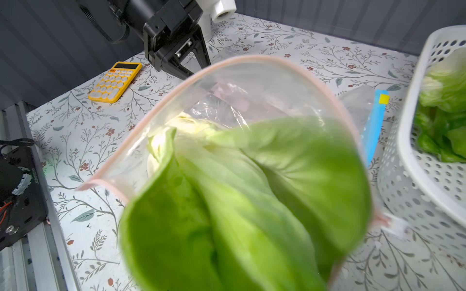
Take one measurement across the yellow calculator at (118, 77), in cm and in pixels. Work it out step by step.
Real span ≈ 13.8 cm
Opposite edges: (99, 101), (132, 62)
Span in pixels = √((132 − 99)² + (101 − 62)²) = 51 px
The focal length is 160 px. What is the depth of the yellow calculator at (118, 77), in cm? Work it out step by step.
Distance from the camera = focal length × real span ÷ span in pixels = 160 × 13.8 ÷ 51 = 43.3 cm
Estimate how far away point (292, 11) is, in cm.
51.9
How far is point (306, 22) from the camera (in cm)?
51.1
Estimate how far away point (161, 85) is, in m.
0.418
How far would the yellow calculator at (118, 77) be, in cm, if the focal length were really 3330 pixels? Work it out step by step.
Distance from the camera = focal length × real span ÷ span in pixels = 3330 × 13.8 ÷ 51 = 901.1 cm
